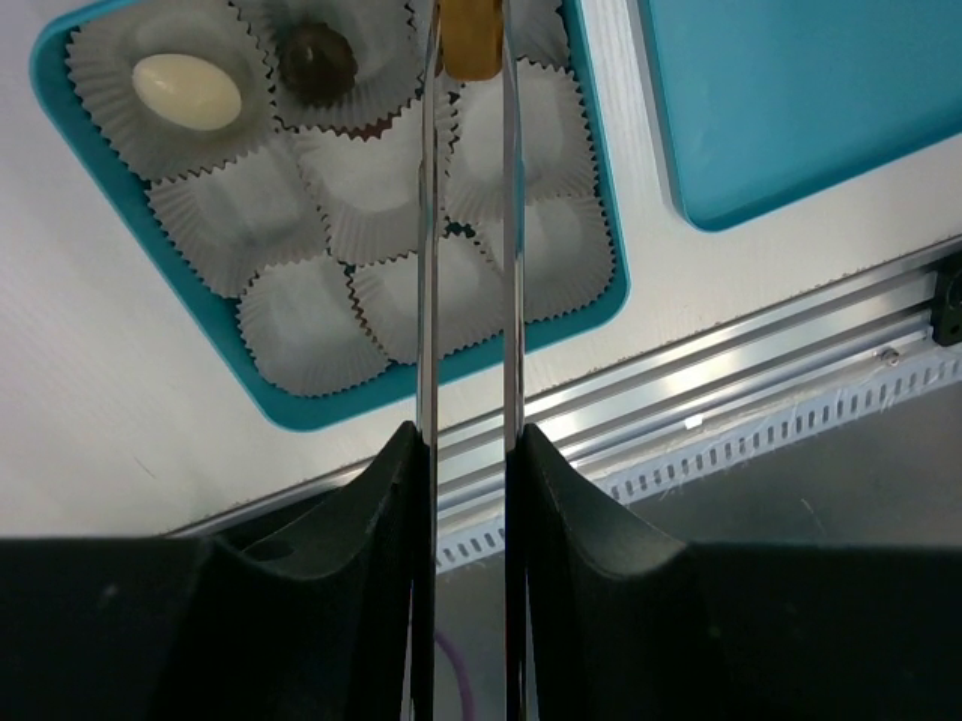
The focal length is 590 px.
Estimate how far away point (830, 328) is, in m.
0.388
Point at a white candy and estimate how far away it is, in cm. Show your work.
Location: (188, 90)
Endpoints: (174, 121), (199, 59)
Span in the image = √((199 − 174)² + (121 − 59)²) = 67 px
Actual span ≈ 2.7 cm
Depth = focal length × actual span ÷ span in the image = 590 × 2.7 ÷ 67 = 23.8 cm
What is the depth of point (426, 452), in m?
0.127
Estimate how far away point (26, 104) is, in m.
0.238
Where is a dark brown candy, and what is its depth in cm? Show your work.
Location: (319, 66)
Endpoints: (290, 90), (343, 37)
Span in the image = √((343 − 290)² + (90 − 37)²) = 75 px
Actual span ≈ 3.0 cm
Depth = focal length × actual span ÷ span in the image = 590 × 3.0 ÷ 75 = 23.6 cm
